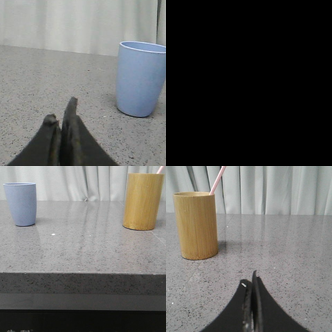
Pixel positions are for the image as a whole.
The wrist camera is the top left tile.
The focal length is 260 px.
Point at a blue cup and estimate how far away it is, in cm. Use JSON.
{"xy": [143, 78], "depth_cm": 37.2}
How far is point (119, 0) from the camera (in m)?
0.752
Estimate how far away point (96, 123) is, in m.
0.370
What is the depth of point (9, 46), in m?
0.791
